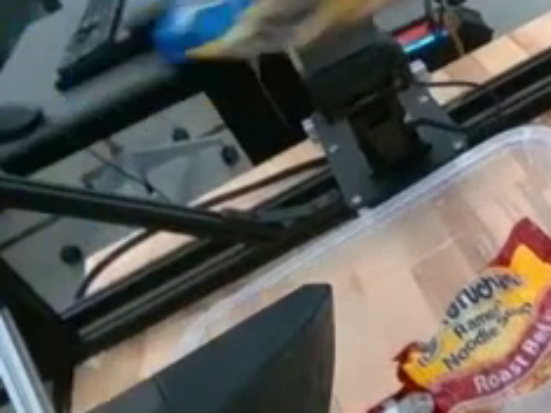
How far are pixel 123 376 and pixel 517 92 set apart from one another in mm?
471

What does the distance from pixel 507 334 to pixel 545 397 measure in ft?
0.35

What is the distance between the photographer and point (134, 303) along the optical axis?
804mm

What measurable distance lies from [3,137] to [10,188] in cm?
57.1

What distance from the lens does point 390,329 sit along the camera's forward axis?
611 mm

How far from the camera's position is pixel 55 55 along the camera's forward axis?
1.54 meters

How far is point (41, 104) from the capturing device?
1.33 metres

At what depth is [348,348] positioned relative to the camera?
0.62 meters

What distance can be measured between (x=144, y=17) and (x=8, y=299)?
0.53 m

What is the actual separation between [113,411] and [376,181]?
663 millimetres

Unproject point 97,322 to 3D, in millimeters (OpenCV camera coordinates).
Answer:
(-167, 114, 815)

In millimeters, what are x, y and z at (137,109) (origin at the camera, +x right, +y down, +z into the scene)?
(-195, -146, 1209)

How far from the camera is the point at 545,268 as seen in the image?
443 mm

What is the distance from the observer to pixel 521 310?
1.383 feet

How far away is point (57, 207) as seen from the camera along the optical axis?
28.57 inches

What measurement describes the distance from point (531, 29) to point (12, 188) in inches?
22.30

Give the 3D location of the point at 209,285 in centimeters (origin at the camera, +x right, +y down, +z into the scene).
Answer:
(-5.7, 7.6, 77.5)

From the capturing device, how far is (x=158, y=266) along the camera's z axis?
82.2 cm
